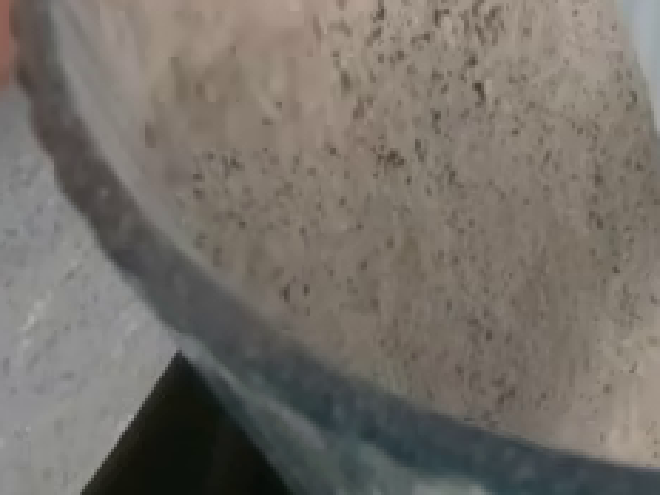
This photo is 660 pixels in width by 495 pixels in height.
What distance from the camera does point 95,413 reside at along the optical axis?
0.357m

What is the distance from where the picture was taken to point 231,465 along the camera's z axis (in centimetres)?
8.8

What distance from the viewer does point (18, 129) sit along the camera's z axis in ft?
0.755

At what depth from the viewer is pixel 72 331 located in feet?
1.003

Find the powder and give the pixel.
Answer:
[413,155]

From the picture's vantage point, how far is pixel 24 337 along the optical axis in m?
0.284

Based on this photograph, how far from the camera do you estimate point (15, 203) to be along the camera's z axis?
0.801 ft
